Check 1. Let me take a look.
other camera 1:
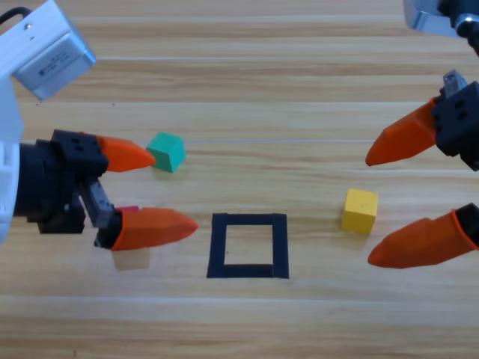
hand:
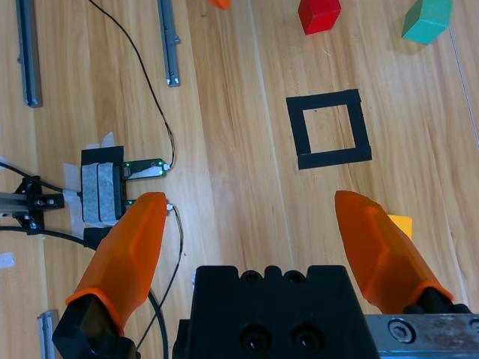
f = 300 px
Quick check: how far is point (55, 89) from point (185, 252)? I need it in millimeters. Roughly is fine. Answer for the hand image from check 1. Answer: 285 mm
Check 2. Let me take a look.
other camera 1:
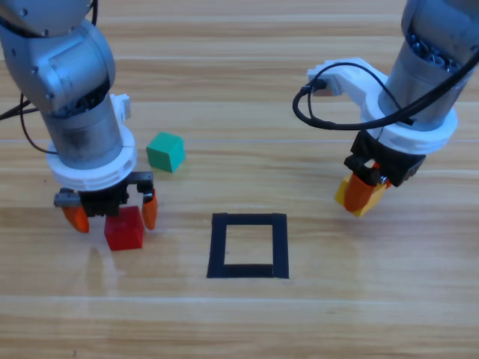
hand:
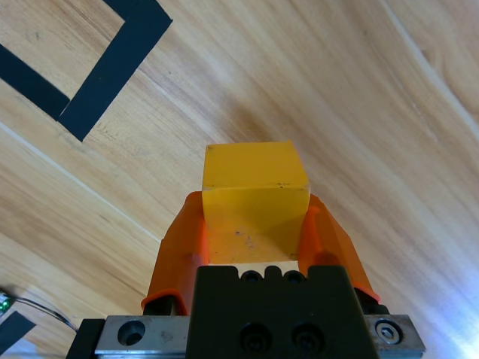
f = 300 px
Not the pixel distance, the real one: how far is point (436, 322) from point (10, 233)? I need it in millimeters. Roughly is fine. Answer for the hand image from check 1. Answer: 460 mm
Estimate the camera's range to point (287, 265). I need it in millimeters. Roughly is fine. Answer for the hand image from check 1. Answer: 381 mm
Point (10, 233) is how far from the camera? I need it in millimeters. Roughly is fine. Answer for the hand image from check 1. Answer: 375 mm
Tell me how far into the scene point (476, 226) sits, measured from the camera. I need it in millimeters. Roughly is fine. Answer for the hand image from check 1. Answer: 393 mm
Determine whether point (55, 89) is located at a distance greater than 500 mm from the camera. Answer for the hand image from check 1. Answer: no
